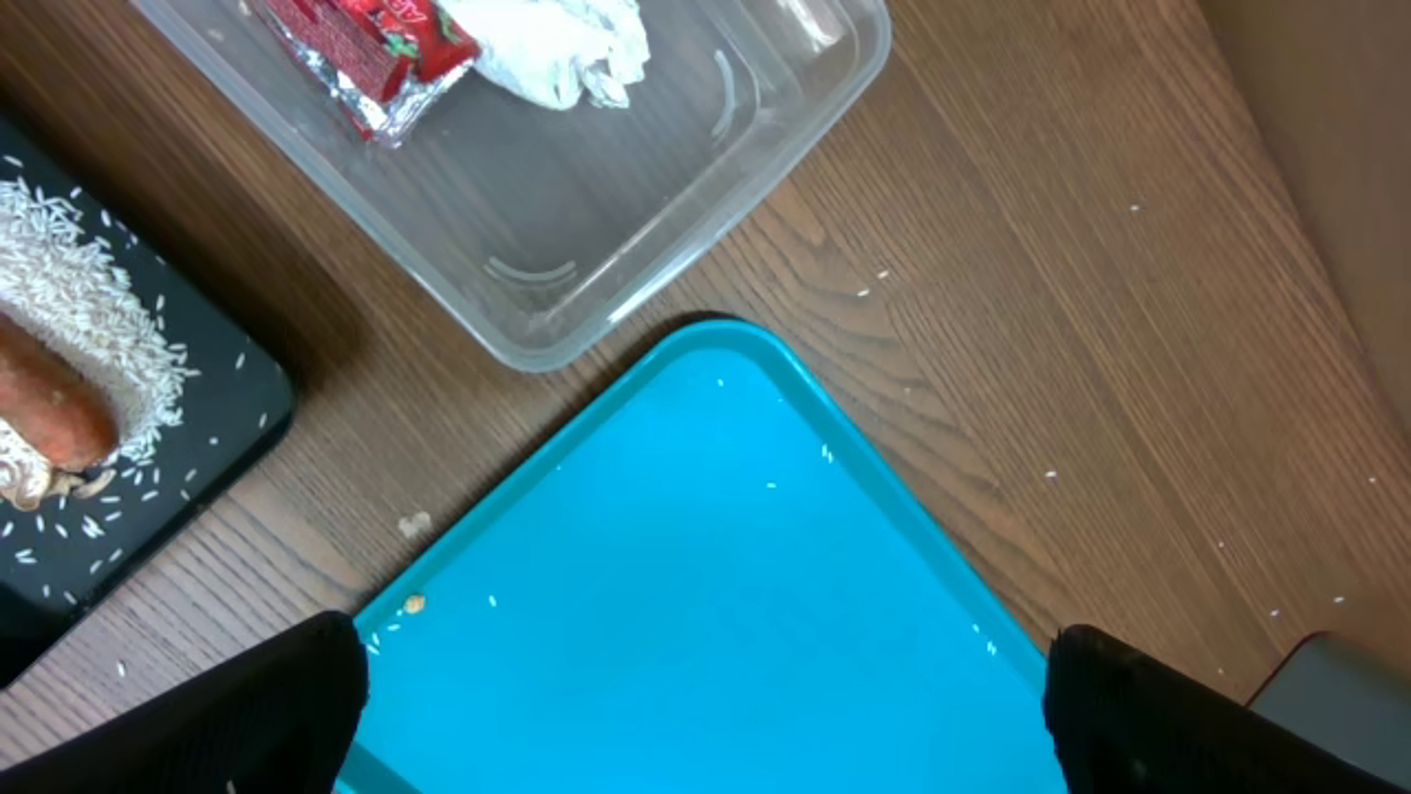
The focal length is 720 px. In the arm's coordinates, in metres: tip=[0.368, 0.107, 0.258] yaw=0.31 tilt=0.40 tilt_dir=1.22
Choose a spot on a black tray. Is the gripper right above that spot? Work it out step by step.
Black tray: pixel (237, 398)
Where the gripper would land: (569, 396)
Gap right in the picture: about -0.139 m
Gap up in the picture: about 0.003 m
Picture right, in the arm's axes = (cos(yaw), sin(yaw)) = (cos(0.31), sin(0.31)) = (0.952, 0.305)
Picture up, in the arm's axes = (-sin(yaw), cos(yaw)) = (-0.305, 0.952)
Move = gap right * picture right + gap up * picture up = -0.139 * (0.952, 0.305) + 0.003 * (-0.305, 0.952) = (-0.133, -0.040) m
Goal = tip + move = (0.368, 0.107) + (-0.133, -0.040) = (0.235, 0.067) m
Length of the move = sqrt((-0.133)^2 + (-0.040)^2) = 0.139 m
Lined up (within 0.02 m)? 0.139 >= 0.02, so no
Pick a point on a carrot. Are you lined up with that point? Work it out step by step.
Carrot: pixel (56, 411)
Where the gripper would land: (569, 396)
Gap right in the picture: about -0.199 m
Gap up in the picture: about 0.001 m
Picture right, in the arm's axes = (cos(yaw), sin(yaw)) = (cos(0.31), sin(0.31)) = (0.952, 0.305)
Picture up, in the arm's axes = (-sin(yaw), cos(yaw)) = (-0.305, 0.952)
Move = gap right * picture right + gap up * picture up = -0.199 * (0.952, 0.305) + 0.001 * (-0.305, 0.952) = (-0.190, -0.060) m
Goal = tip + move = (0.368, 0.107) + (-0.190, -0.060) = (0.178, 0.047) m
Length of the move = sqrt((-0.190)^2 + (-0.060)^2) = 0.199 m
Lined up (within 0.02 m)? 0.199 >= 0.02, so no
